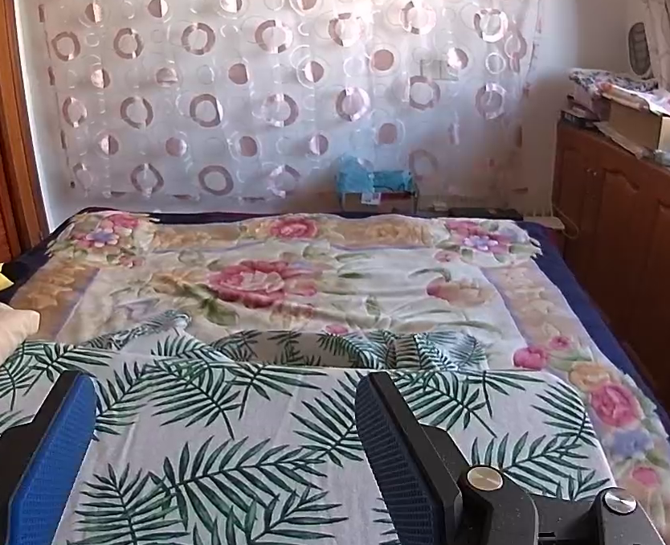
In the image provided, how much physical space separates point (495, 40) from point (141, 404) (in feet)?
6.297

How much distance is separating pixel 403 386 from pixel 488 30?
180.7cm

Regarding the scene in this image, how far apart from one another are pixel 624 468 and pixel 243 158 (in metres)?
1.781

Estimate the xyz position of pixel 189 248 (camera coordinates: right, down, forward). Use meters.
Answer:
(-0.389, -0.063, 1.288)

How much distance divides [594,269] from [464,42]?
3.266 ft

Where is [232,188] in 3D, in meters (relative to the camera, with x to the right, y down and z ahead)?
(-0.426, -0.354, 2.036)

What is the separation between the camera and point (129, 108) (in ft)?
6.148

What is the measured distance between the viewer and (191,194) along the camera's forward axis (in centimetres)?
204.1

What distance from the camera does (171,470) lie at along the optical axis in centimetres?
30.8

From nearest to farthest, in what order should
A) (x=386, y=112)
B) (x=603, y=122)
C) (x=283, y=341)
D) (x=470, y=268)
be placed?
(x=283, y=341), (x=470, y=268), (x=603, y=122), (x=386, y=112)

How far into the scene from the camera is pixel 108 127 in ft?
6.235

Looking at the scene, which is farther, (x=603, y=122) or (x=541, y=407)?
(x=603, y=122)

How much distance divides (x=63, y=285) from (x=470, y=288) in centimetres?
93.5

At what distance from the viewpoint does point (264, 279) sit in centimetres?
114.2

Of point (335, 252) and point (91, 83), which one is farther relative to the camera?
point (91, 83)

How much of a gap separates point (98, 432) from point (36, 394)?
0.274 feet

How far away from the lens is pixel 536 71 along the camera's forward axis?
1.825 meters

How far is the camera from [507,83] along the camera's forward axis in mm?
1840

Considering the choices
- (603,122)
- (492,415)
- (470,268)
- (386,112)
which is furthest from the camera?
(386,112)

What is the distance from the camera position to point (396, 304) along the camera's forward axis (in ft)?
3.429

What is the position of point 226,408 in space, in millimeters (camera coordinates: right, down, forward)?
(-81, 106, 369)

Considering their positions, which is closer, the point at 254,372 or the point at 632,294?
the point at 254,372

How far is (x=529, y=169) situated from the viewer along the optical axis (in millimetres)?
1997
